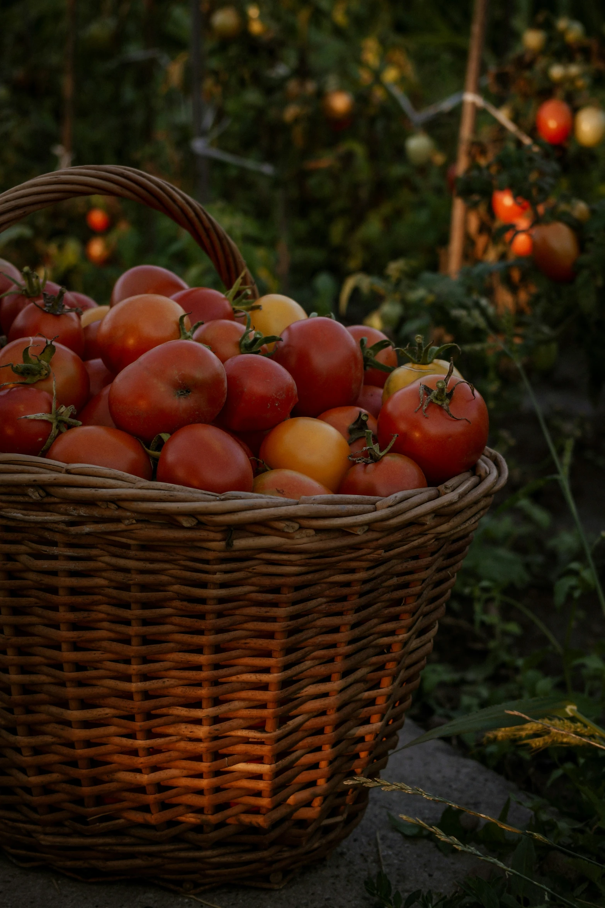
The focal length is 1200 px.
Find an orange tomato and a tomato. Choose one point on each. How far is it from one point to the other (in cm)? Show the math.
Orange tomato: pixel (137, 329), depth ≈ 84.7 cm
Tomato: pixel (436, 427), depth ≈ 80.9 cm
Gap in the image plane ≈ 21.8 cm
Depth gap = 84.7 - 80.9 = 3.8 cm
Total distance = √(gap in the image plane² + depth gap²) = √(21.8² + 3.8²) = 22.1 cm
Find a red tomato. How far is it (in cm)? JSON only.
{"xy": [167, 388], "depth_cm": 78.8}
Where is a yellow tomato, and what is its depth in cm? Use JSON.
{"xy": [308, 450], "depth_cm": 81.6}
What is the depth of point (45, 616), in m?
0.74
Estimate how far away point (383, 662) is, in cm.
80.0
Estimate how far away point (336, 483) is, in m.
0.83
